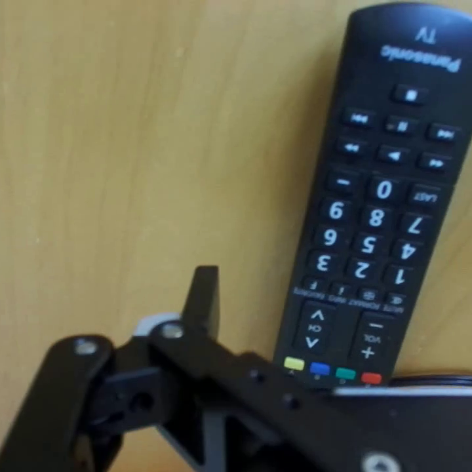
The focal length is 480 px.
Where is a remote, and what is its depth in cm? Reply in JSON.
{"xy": [419, 56], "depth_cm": 15.3}
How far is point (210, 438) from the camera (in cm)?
9.8
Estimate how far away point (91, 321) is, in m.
0.23
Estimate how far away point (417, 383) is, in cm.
22.7
